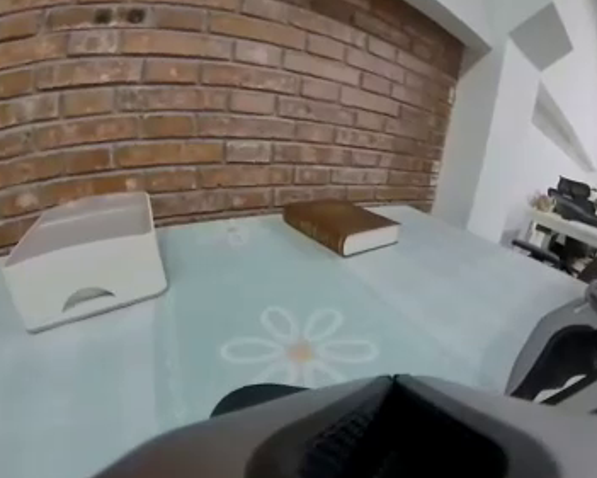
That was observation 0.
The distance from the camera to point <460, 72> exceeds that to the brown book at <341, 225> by 32 centimetres.
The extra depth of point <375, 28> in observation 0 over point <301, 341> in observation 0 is 36 centimetres.
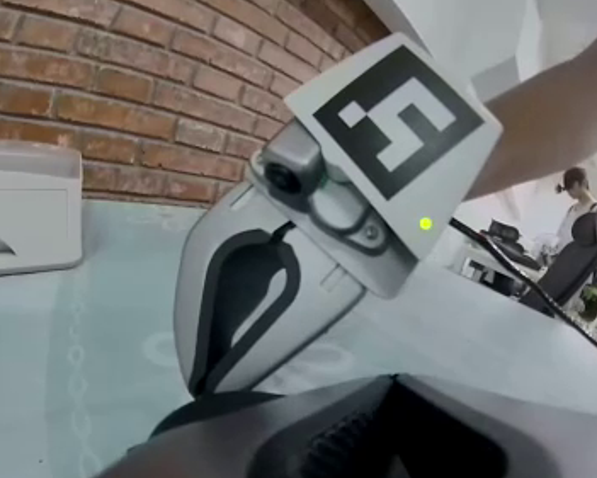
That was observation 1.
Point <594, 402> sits 14 centimetres from the camera.
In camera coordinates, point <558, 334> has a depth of 32 centimetres.
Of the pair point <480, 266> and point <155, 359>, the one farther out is point <480, 266>.
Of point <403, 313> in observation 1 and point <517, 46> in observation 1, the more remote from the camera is point <517, 46> in observation 1.
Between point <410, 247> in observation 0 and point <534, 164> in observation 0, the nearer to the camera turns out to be point <410, 247> in observation 0.
